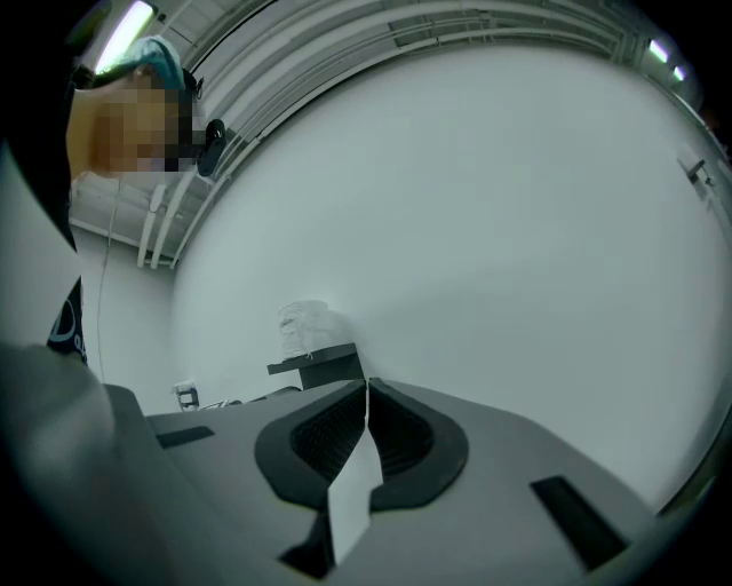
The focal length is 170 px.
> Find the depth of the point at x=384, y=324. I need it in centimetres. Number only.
32.4
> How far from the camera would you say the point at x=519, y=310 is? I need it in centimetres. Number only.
22.8
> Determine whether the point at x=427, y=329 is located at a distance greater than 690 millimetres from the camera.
Nope
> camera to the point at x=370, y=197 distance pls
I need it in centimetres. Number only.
40.1
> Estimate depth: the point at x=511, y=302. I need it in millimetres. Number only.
236
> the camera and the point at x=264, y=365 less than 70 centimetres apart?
Yep
